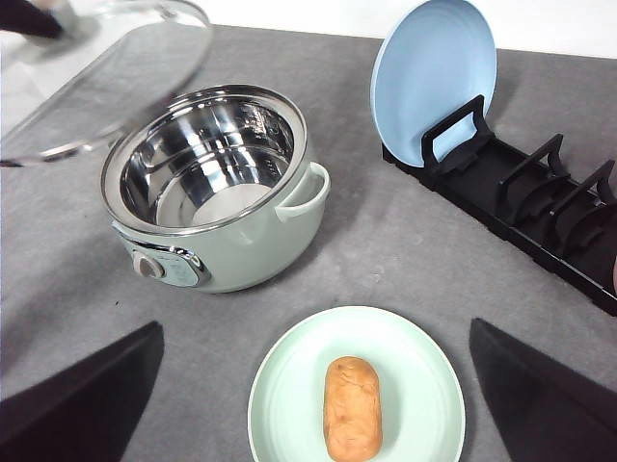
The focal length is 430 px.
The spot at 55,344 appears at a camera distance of 52.6 cm.
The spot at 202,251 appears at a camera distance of 43.6 cm.
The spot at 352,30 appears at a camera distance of 82.8 cm.
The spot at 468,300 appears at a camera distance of 47.2 cm.
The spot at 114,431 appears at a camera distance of 9.4 cm.
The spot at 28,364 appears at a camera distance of 51.5 cm.
